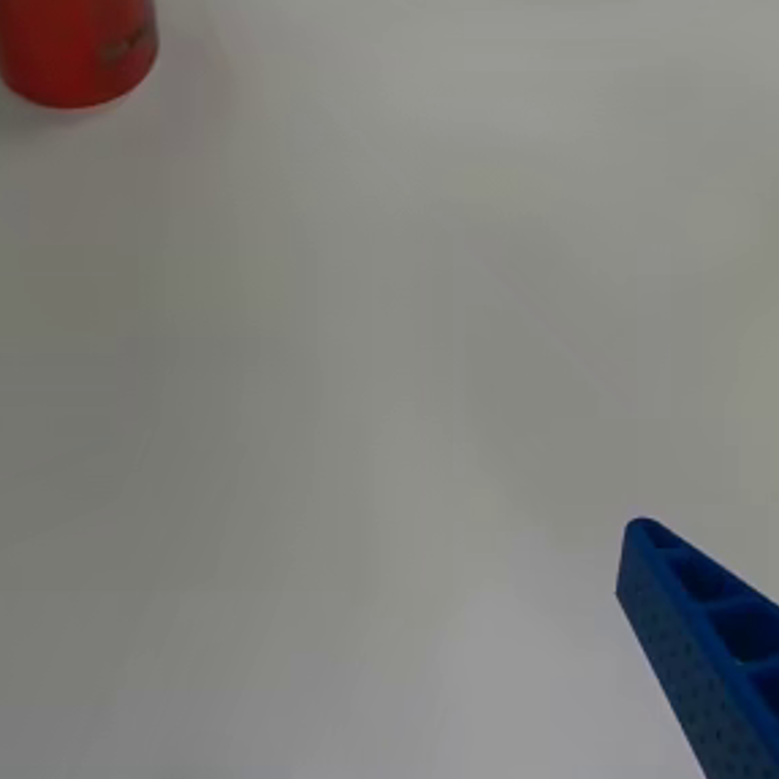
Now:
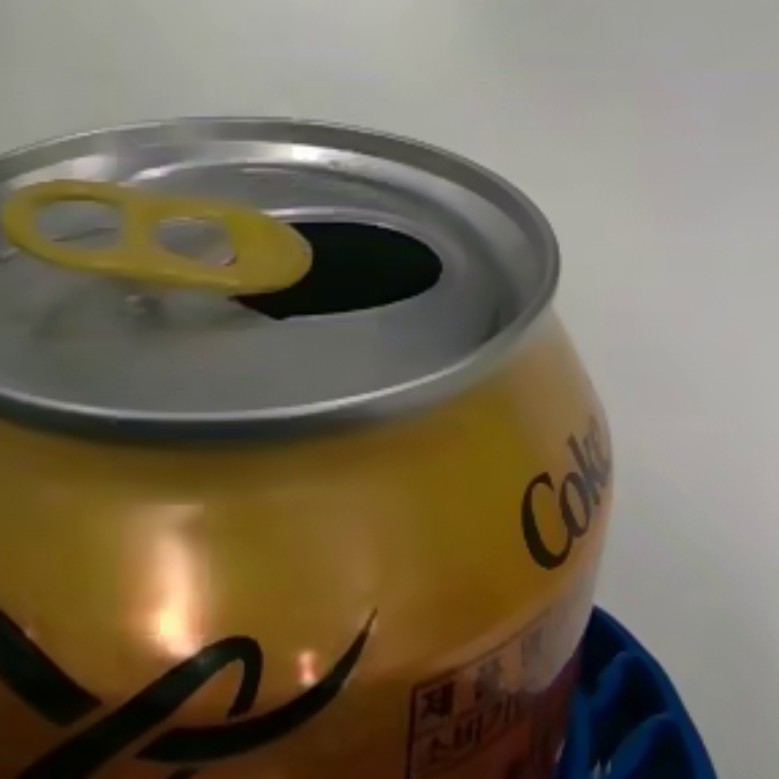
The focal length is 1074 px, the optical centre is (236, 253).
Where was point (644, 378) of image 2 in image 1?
[328, 16]
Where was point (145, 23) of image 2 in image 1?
out of view
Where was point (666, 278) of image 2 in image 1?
out of view
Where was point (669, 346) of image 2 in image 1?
[344, 4]
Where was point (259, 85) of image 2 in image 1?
out of view
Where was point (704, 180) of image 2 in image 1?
out of view
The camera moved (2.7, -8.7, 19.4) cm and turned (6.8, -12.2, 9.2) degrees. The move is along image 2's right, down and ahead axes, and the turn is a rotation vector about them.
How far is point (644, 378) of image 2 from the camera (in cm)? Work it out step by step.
Same point in image 1: (328, 16)
Lens distortion: small
Corrected for the turn = (328, 16) rotated by (-6.8, 12.2, -9.2) degrees = (531, 110)
Disparity in y = 110 − 378 = -268 px
Pixels from centre = 110 − 253 = -143 px
Depth = (focal length × move down − pixels from centre × move ahead) ÷ disparity = (1074 × (-8.7) − (-143) × 19.4) ÷ (-268) = (-9343.8 − (-2774.2)) ÷ (-268) = -6569.6 ÷ (-268) = 24.5 cm
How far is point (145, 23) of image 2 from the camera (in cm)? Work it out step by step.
Same point in image 1: out of view, so can't triangulate
Depth by eye ≈ 39.5 cm
